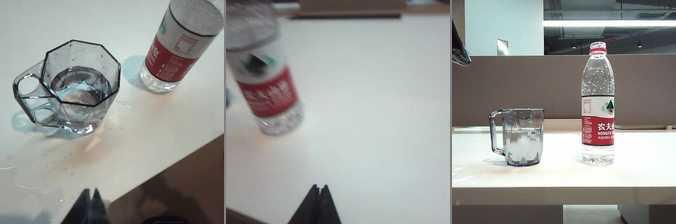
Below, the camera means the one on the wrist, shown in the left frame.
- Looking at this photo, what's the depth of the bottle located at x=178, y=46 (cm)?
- Maybe 24.7 cm.
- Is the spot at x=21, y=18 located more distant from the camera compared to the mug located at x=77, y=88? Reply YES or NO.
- YES
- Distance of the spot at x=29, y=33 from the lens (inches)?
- I'd say 13.7 in.
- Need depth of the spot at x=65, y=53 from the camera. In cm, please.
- Depth: 22.8 cm.
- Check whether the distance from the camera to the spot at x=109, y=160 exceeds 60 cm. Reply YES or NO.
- NO
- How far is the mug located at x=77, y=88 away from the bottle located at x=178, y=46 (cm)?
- They're about 14.5 cm apart.
